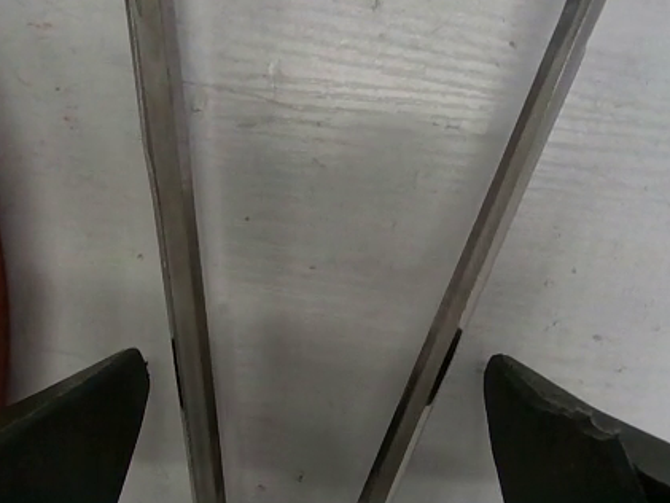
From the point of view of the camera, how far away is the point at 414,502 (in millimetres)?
161

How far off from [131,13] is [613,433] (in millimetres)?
133

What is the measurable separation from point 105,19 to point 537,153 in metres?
0.105

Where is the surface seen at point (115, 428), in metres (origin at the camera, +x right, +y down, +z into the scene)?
(-0.047, 0.038, 0.130)

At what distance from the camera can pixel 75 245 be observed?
0.156 meters

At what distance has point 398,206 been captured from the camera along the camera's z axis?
15.0cm

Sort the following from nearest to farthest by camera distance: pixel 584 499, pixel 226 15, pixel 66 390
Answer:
pixel 584 499
pixel 66 390
pixel 226 15

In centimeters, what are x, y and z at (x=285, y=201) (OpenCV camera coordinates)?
(-1.2, -1.2, 15.2)

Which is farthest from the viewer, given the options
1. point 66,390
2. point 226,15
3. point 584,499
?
point 226,15

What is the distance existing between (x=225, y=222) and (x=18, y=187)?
0.052 metres

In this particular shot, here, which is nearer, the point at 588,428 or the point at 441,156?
the point at 588,428

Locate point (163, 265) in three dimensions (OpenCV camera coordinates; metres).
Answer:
(-0.043, 0.004, 0.156)

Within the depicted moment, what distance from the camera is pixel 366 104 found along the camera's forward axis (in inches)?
5.80

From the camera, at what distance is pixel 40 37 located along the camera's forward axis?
0.490 ft

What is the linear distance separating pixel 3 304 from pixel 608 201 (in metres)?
0.149

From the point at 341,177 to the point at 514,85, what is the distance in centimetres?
4.5

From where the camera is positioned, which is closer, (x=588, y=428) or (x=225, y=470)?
(x=588, y=428)

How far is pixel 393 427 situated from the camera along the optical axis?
0.158m

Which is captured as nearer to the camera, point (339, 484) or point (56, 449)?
point (56, 449)

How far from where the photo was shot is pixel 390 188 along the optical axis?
150 millimetres

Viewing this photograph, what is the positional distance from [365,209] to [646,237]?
0.068m

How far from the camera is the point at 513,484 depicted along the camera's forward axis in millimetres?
125

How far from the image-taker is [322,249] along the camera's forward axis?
15.3cm
